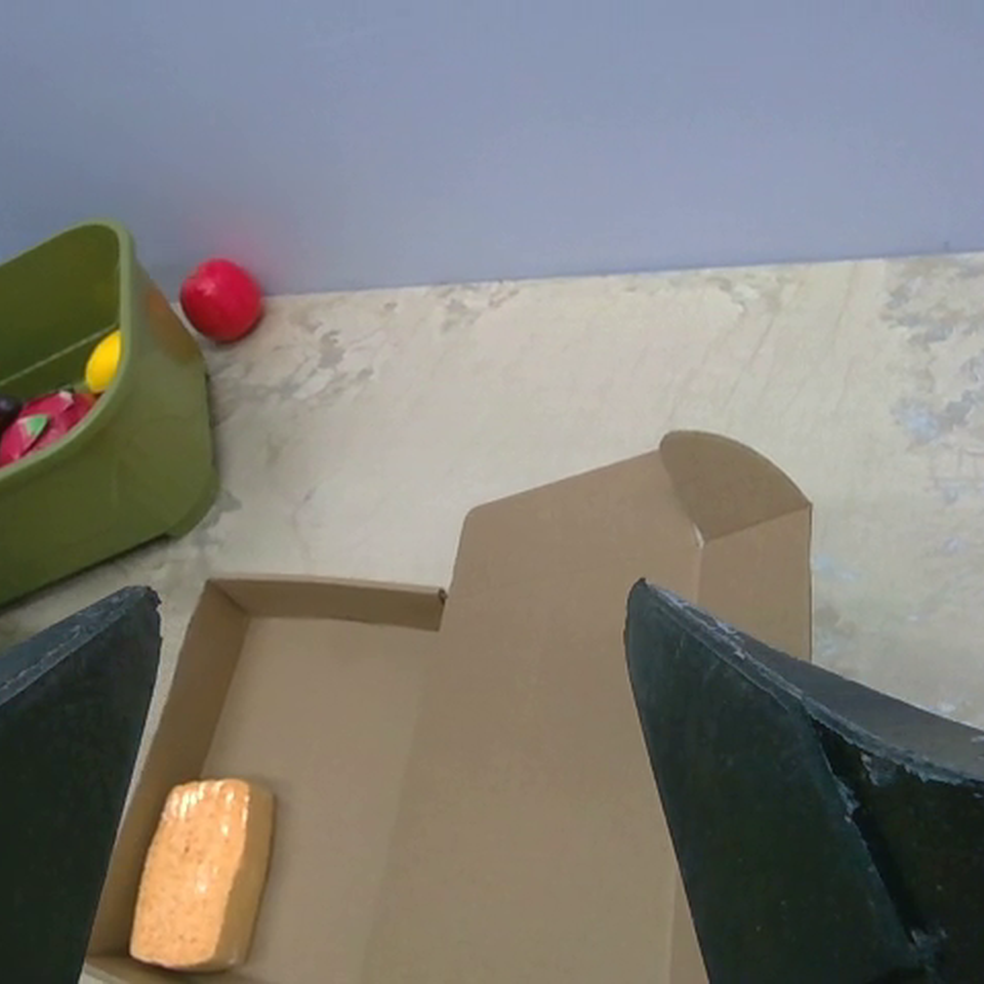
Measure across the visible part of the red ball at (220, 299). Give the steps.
Actual size ~ 7.4 cm
Opposite edges: (193, 272), (249, 328)
Apparent size = sqrt((249 - 193)**2 + (328 - 272)**2) = 79 px
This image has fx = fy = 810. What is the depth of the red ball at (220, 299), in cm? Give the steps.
Depth = focal length * actual size / apparent size = 810 * 7.4 / 79 = 75.9 cm
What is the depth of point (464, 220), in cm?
68.0
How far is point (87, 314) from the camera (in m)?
0.779
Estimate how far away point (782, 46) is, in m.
0.488
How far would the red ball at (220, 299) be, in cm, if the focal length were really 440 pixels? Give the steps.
Depth = focal length * actual size / apparent size = 440 * 7.4 / 79 = 41.2 cm
